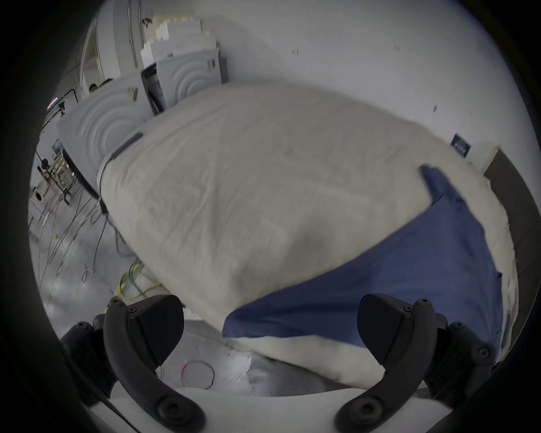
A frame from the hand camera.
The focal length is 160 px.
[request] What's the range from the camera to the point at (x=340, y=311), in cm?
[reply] 15.0
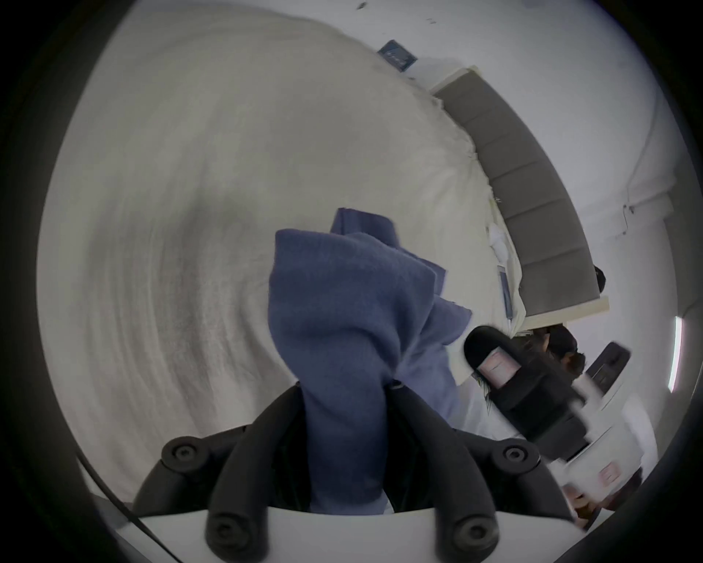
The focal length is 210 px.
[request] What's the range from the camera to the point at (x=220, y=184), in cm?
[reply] 11.1
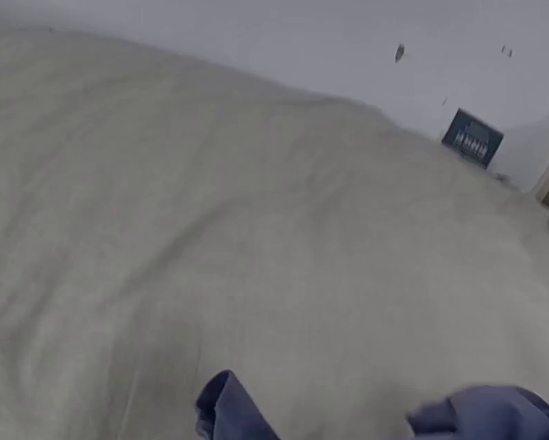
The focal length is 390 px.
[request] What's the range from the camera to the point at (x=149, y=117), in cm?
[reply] 52.5
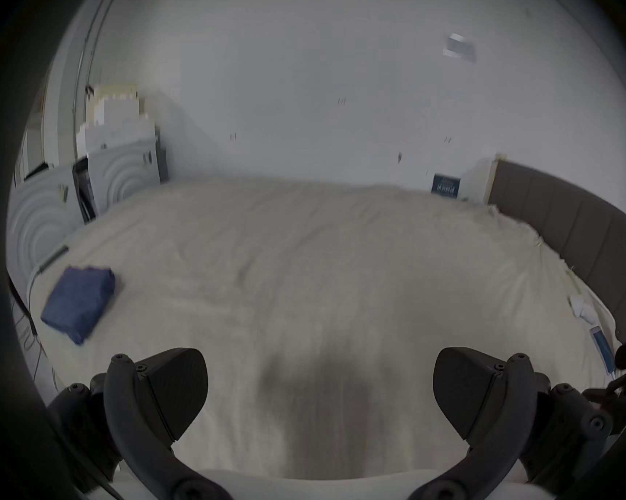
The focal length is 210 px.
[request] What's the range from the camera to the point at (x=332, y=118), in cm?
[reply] 95.5
